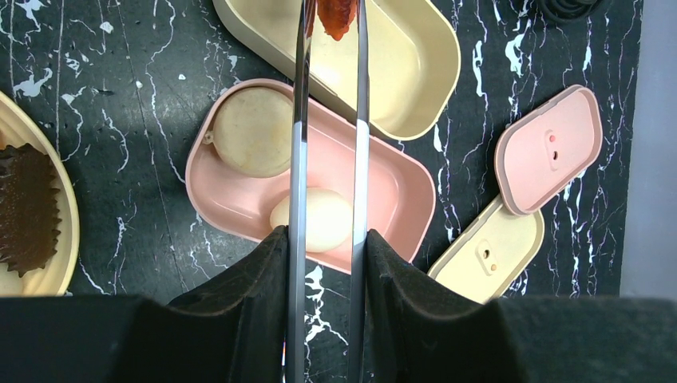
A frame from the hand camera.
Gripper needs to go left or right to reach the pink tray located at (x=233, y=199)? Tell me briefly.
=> Going by the photo, left.
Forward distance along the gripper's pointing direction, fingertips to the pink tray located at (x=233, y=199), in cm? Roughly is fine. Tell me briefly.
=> That'd be 8 cm.
